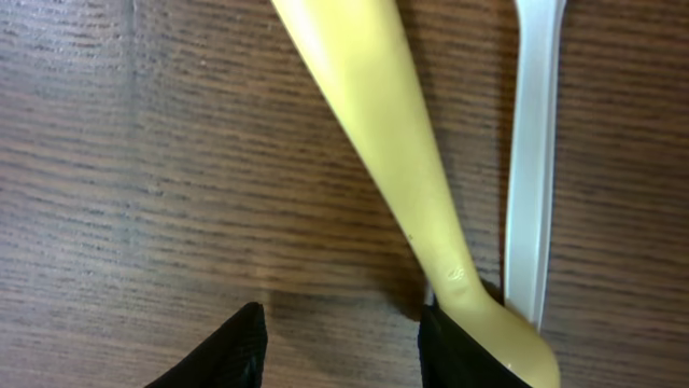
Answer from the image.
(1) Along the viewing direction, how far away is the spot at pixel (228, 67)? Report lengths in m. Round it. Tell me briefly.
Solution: In this image, the depth of the spot at pixel (228, 67) is roughly 0.08 m.
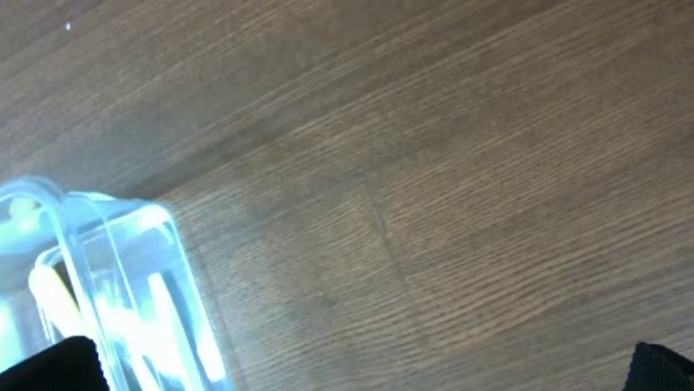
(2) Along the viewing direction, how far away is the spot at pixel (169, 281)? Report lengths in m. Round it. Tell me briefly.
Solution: In this image, the depth of the spot at pixel (169, 281) is roughly 0.33 m.
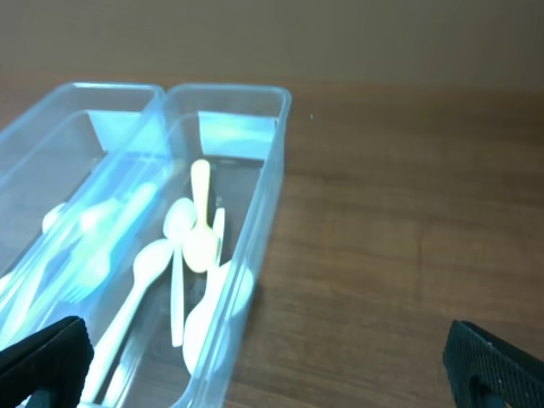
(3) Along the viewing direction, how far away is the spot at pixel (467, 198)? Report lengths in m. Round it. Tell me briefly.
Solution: In this image, the depth of the spot at pixel (467, 198) is roughly 0.38 m.
